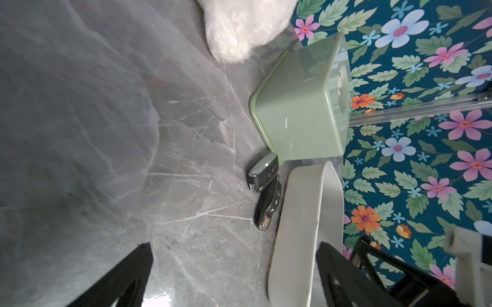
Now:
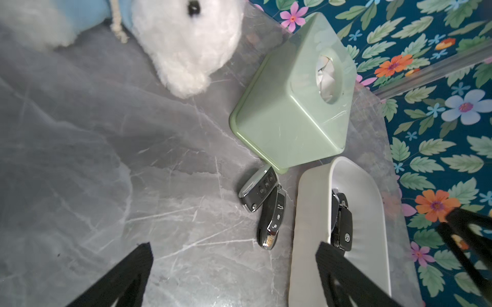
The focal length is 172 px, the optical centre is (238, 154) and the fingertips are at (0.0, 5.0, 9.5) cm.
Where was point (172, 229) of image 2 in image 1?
[190, 193]
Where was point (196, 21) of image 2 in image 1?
out of view
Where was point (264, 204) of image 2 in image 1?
[266, 188]
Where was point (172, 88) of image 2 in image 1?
[214, 47]
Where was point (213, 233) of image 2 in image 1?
[222, 205]
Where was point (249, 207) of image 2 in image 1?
[256, 188]
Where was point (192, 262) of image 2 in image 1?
[201, 231]
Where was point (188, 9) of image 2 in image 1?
out of view
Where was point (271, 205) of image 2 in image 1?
[271, 191]
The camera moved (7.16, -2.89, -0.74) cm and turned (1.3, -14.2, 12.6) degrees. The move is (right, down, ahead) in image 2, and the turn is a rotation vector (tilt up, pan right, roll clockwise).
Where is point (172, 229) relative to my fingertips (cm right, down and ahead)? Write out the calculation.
Same point in image 1: (190, 193)
Lens distortion: small
With the camera's turn undone = (190, 193) rotated by (-1.3, 14.2, -12.6) degrees = (243, 201)
Shift in x = 243 - 172 = 71 px
Pixels from centre = 243 - 238 = 5 px
Depth = (focal length * move right - pixels from centre * move ahead) / shift = (172 * 7.16 - 5 * (-0.74)) / 71 = (1231.52 - (-3.7)) / 71 = 1235.22 / 71 = 17.4 cm
Right of the camera: about -6.5 cm
Down from the camera: about 7.0 cm
From the fingertips = (right, down, depth) - fingertips = (-6.5, 7.0, 17.4) - (0.0, 5.0, 9.5) = (-6.5, 2.0, 7.9) cm
Between the fingers? no
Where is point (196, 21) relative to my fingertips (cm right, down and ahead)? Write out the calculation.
Same point in image 1: out of view, so can't triangulate
Depth: about 15.2 cm
Right of the camera: about -3.7 cm
Down from the camera: about -11.1 cm
From the fingertips = (right, down, depth) - fingertips = (-3.7, -11.1, 15.2) - (0.0, 5.0, 9.5) = (-3.7, -16.1, 5.7) cm
Between the fingers? no
